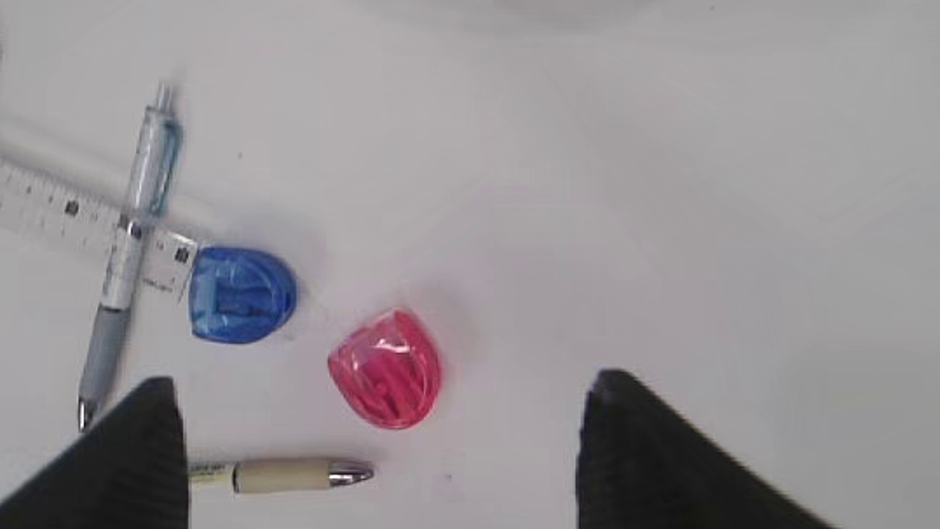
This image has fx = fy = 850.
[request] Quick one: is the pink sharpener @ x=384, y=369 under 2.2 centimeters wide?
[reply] no
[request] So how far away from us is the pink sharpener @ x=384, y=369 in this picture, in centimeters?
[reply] Approximately 32 centimeters.
